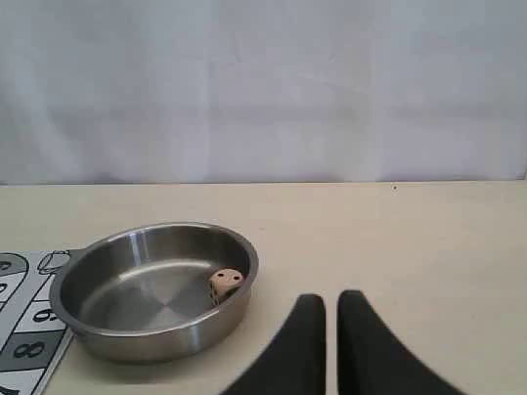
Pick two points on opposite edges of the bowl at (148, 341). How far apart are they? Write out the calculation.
Actual span ~ 16.5 cm
Edge pixels: (50, 302), (251, 284)
Apparent span = sqrt((251 - 50)**2 + (302 - 284)**2) = 202 px
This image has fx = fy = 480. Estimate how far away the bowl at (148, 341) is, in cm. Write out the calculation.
Depth = focal length * actual span / apparent span = 480 * 16.5 / 202 = 39.2 cm
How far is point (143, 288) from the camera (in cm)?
48.7
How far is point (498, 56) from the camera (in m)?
0.64
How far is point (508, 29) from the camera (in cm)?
61.9
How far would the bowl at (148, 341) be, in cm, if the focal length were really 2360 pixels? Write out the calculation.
Depth = focal length * actual span / apparent span = 2360 * 16.5 / 202 = 192.8 cm
